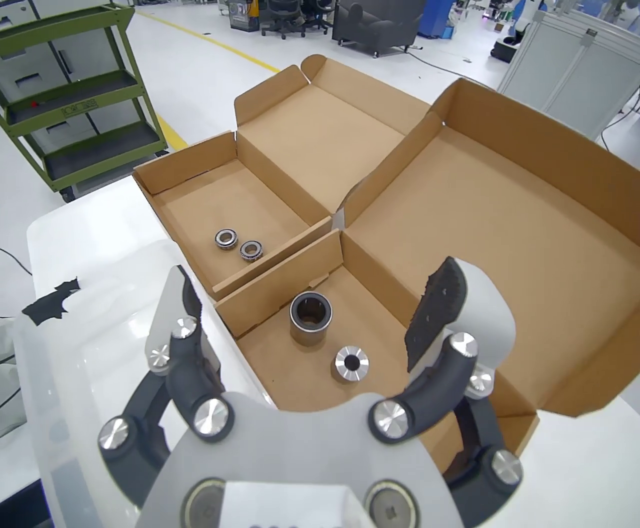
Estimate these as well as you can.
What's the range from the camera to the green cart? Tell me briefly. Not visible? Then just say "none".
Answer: From the lens, the green cart is about 1.03 meters away.
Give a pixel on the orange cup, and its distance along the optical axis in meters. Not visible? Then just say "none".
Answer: none
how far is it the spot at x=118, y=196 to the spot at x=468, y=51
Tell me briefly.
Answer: The 3D distance between the spot at x=118, y=196 and the spot at x=468, y=51 comes to 4.69 meters.
